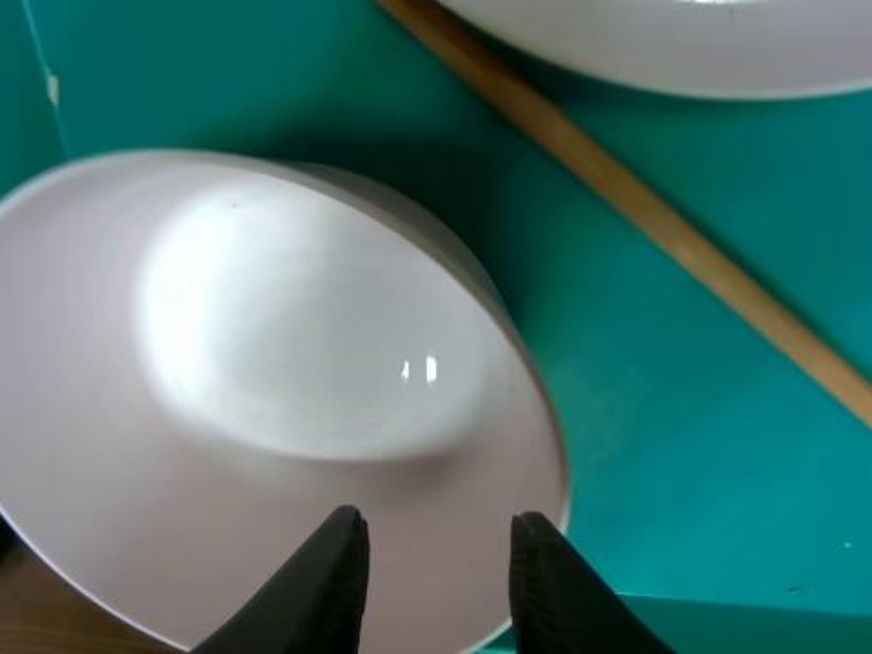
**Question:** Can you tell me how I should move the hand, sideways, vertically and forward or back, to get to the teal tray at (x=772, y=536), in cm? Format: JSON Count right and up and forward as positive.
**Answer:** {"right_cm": 8.9, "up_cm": -4.7, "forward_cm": 4.6}

